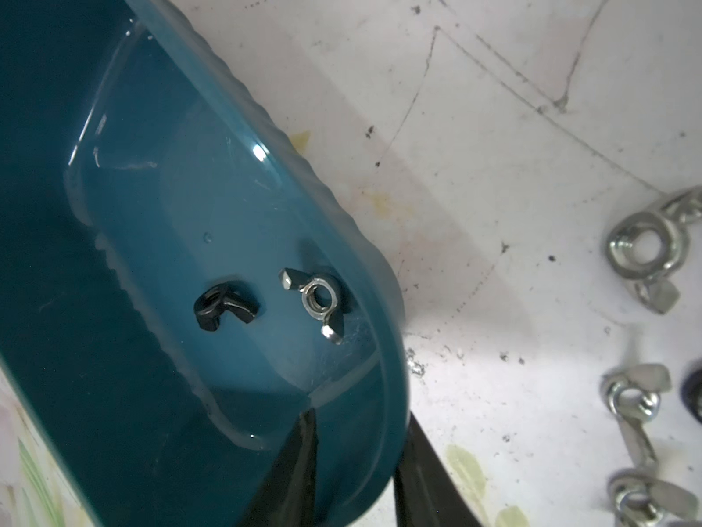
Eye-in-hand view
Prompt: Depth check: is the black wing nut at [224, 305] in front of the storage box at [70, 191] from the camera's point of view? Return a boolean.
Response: True

